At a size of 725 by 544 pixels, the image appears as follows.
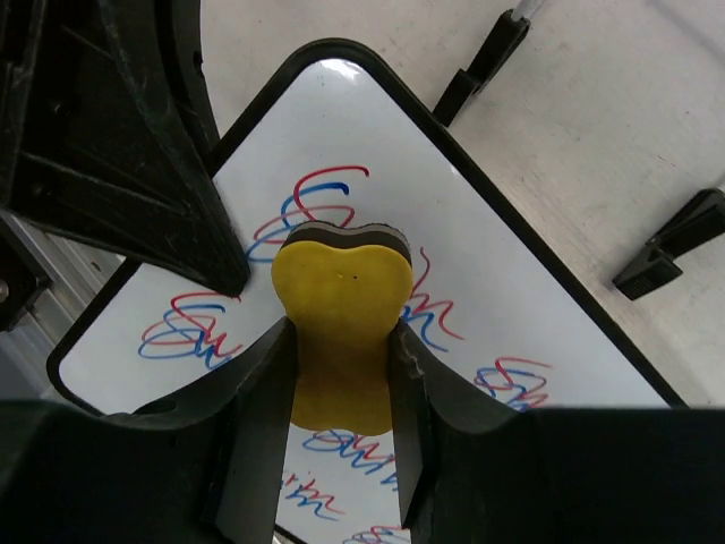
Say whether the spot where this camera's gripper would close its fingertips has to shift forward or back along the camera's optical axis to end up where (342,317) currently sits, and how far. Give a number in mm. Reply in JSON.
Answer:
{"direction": "back", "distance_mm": 19}

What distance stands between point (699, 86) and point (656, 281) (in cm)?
11.6

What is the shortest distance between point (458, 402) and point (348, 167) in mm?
93

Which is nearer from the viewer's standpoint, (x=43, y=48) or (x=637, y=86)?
(x=43, y=48)

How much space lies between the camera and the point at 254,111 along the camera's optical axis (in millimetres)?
143

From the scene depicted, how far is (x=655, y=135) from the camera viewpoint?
0.255m

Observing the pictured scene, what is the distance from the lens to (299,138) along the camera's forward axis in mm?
145

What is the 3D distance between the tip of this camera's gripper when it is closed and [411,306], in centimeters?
3.5

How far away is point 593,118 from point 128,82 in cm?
24.8

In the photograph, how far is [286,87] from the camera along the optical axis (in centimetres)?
13.9

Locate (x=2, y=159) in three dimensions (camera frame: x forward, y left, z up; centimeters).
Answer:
(13.3, 10.9, 3.6)

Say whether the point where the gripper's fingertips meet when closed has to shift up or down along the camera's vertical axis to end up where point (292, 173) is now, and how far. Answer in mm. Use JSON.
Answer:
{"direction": "up", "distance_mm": 52}

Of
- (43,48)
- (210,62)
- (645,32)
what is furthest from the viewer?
(210,62)

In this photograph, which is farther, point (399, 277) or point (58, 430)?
point (399, 277)

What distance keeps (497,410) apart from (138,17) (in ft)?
0.452

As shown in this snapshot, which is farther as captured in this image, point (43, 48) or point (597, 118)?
point (597, 118)

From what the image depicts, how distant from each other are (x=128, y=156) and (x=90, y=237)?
32 mm

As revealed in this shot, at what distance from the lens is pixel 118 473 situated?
1.86 inches

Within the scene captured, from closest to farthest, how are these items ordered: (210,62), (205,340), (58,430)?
1. (58,430)
2. (205,340)
3. (210,62)

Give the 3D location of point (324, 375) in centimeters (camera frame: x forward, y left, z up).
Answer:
(14.1, 1.2, -3.1)

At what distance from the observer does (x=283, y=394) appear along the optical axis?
0.403 feet

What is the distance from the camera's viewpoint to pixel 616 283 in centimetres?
25.1

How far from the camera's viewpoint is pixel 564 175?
0.878 ft

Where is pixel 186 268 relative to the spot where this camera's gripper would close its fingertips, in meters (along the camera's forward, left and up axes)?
(0.014, 0.059, 0.021)

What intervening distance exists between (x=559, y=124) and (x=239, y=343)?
0.731 ft

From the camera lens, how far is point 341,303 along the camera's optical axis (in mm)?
128

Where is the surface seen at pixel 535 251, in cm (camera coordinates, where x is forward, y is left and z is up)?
(15.8, -6.2, 1.0)
